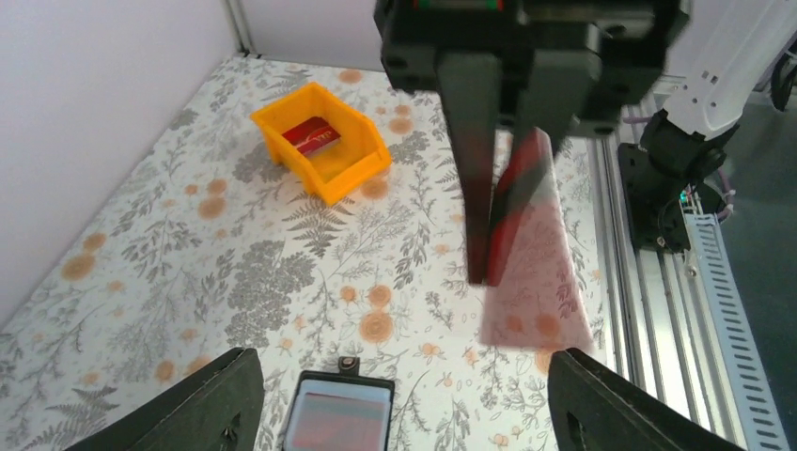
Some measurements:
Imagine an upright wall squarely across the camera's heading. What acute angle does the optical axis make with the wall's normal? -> 54 deg.
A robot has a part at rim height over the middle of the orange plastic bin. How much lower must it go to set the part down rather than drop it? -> 75 mm.
